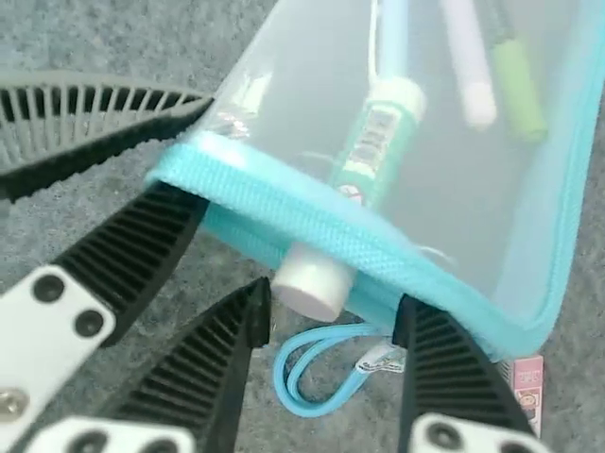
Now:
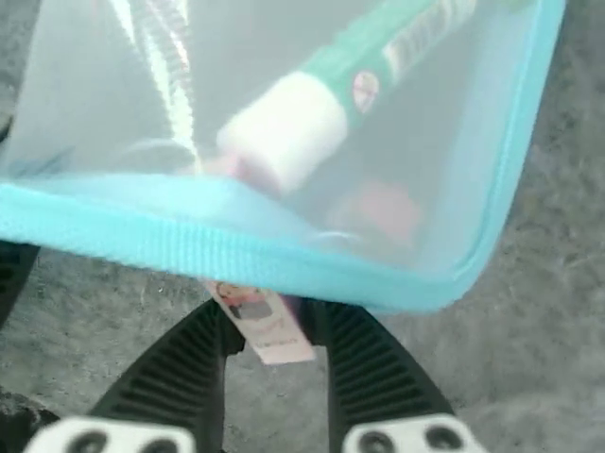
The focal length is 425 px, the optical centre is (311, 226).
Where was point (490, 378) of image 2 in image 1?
out of view
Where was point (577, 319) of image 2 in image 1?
out of view
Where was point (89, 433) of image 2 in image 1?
on the gripper
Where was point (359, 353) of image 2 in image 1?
on the gripper
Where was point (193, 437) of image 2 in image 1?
on the gripper
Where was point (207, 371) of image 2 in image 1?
on the gripper
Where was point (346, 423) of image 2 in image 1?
on the gripper
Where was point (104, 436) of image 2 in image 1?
on the gripper
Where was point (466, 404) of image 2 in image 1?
out of view
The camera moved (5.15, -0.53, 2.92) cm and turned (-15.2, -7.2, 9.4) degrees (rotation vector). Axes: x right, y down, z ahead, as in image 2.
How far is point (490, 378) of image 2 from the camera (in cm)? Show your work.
In image 1: out of view, so can't triangulate
Depth by eye: about 24.3 cm
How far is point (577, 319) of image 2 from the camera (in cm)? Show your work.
In image 1: out of view, so can't triangulate
Depth by eye: about 22.8 cm
